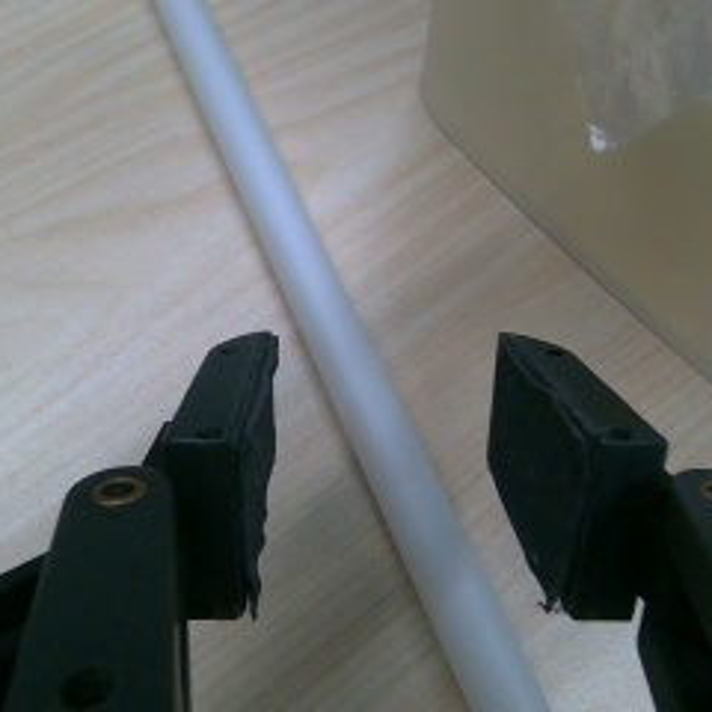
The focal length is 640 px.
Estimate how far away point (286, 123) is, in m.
0.16
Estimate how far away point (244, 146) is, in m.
0.15
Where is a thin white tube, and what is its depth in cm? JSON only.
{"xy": [461, 603], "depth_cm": 10.9}
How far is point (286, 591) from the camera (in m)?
0.12
